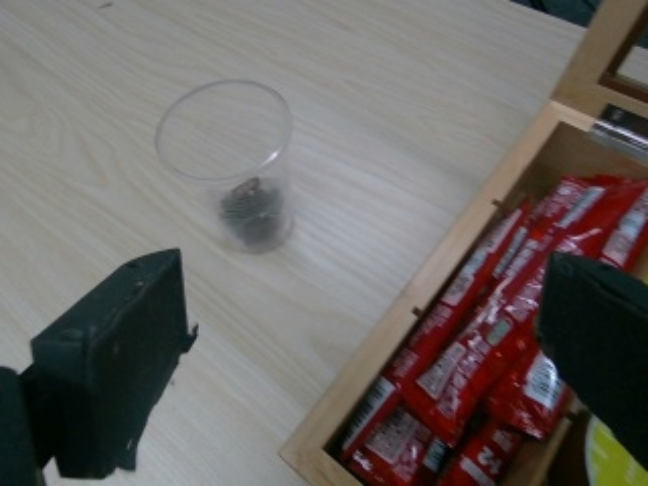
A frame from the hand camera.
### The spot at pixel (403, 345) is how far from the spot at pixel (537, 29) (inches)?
13.2

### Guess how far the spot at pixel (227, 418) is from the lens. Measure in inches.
9.6

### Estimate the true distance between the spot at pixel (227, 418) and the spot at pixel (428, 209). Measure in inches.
7.2

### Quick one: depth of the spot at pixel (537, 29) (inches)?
15.0

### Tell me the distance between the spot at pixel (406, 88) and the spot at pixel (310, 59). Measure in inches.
3.5

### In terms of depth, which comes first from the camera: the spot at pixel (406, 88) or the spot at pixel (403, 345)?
spot at pixel (403, 345)

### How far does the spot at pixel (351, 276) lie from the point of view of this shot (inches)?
11.0

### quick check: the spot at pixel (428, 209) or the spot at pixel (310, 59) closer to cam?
spot at pixel (428, 209)

